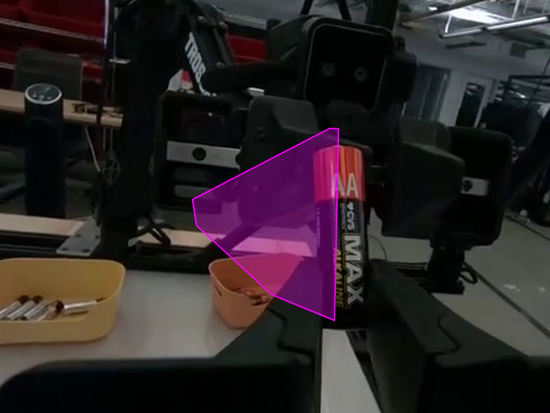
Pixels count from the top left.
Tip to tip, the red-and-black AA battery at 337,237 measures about 51 mm.
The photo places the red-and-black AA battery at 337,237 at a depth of 104 mm.
